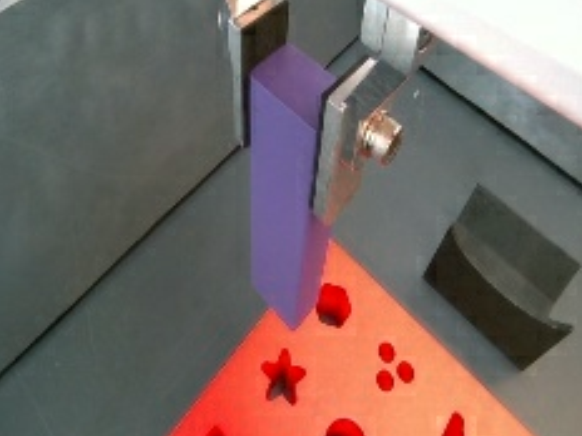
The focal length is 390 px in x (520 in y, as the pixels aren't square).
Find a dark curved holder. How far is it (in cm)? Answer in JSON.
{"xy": [507, 269], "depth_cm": 44.1}
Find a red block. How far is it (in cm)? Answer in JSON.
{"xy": [357, 429], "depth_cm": 32.4}
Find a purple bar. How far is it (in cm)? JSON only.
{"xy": [289, 191], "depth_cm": 15.2}
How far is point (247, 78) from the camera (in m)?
0.14
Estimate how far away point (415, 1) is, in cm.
7.1
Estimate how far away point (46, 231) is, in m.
0.38
